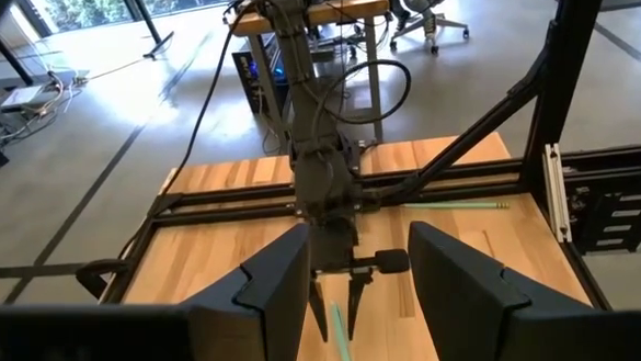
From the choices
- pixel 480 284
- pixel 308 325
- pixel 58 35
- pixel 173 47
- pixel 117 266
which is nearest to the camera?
pixel 480 284

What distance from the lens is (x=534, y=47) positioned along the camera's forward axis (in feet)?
8.85

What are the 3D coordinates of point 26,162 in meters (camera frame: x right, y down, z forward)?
(-2.286, -0.137, 2.796)

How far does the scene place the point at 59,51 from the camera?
4.54m

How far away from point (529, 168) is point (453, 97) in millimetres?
1970

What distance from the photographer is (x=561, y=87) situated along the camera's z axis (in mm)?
479

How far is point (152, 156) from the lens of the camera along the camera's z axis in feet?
8.30

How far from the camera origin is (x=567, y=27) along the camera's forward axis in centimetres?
42.8

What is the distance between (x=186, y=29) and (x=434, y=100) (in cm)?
366.5

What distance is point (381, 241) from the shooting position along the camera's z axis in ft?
1.98

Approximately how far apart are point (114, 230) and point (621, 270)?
2419mm

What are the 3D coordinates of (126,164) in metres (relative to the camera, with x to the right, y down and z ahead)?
(-1.365, -0.116, 2.523)

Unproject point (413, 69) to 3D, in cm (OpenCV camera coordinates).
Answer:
(73.7, -87.4, 277.0)

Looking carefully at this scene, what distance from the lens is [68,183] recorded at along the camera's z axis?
2483mm

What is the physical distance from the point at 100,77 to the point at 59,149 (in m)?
1.40

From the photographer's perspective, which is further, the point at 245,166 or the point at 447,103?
the point at 447,103

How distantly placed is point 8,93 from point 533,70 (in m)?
4.72

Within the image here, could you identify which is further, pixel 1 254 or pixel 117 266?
pixel 1 254

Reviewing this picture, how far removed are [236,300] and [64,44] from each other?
599.9 cm

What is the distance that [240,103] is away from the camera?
9.368 feet

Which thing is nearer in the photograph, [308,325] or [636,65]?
[308,325]

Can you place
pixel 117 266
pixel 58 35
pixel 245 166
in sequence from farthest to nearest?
pixel 58 35 > pixel 245 166 > pixel 117 266

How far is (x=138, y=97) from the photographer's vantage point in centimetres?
334.0
